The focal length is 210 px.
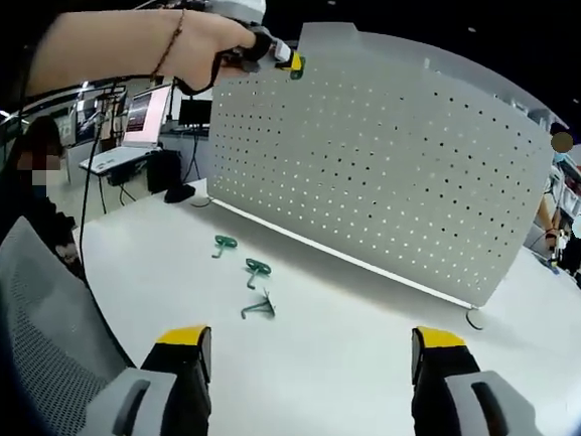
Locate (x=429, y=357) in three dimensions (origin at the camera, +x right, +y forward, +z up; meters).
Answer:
(0.059, 0.063, -0.061)

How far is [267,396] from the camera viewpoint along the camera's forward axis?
159 millimetres

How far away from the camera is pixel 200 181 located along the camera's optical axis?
694 mm

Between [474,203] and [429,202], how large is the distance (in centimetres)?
8.1

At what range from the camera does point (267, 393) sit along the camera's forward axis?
0.162m

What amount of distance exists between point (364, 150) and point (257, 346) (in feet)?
1.055

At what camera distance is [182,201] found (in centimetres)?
53.4

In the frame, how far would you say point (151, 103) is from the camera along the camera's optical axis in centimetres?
60.0

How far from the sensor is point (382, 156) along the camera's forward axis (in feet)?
1.002

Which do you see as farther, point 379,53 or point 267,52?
point 379,53

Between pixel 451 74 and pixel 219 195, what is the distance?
0.569 meters

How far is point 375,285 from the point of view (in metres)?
0.338

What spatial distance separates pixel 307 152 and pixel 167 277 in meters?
0.318

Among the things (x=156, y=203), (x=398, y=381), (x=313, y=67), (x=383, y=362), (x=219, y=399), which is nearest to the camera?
(x=219, y=399)

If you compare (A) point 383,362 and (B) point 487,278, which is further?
(B) point 487,278

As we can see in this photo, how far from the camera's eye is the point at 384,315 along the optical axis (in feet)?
0.899

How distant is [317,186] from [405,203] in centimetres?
15.8

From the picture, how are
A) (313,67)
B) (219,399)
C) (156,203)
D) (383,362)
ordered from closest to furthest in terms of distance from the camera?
1. (219,399)
2. (383,362)
3. (313,67)
4. (156,203)

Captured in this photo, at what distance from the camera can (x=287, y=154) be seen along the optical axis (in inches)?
15.50

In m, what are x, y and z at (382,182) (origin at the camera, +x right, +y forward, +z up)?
(0.147, 0.319, 0.059)

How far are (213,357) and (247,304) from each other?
9.4 cm

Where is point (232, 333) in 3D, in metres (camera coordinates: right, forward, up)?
(-0.074, 0.225, -0.139)
